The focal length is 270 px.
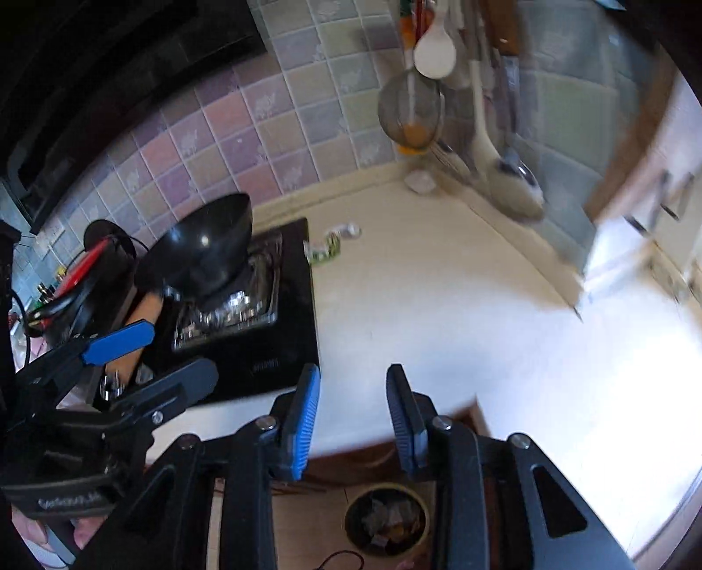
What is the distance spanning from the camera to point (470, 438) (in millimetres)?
69

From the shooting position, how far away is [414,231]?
0.455 m

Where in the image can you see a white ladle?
[435, 51]

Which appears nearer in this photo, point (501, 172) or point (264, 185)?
point (501, 172)

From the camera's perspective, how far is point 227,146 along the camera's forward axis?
1.638 feet

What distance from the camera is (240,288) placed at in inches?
16.45

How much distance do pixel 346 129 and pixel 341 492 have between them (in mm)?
1129

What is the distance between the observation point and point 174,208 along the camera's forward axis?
1.844 ft

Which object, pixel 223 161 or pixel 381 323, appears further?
pixel 223 161

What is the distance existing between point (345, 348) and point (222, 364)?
7.12 inches

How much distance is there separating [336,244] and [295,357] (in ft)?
0.744

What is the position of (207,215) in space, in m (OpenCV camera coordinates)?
(-0.280, -0.163, 0.447)

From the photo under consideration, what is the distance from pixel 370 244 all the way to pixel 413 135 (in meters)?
0.203

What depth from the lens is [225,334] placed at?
1.243 ft

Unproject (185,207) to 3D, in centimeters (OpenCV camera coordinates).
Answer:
(-43.3, -24.1, 57.1)

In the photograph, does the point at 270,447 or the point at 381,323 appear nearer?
the point at 270,447

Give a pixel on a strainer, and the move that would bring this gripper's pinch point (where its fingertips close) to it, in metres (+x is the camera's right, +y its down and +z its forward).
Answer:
[410, 112], offset (0.090, -0.327, 0.205)

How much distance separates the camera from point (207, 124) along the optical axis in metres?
0.447

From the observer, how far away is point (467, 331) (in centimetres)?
29.5
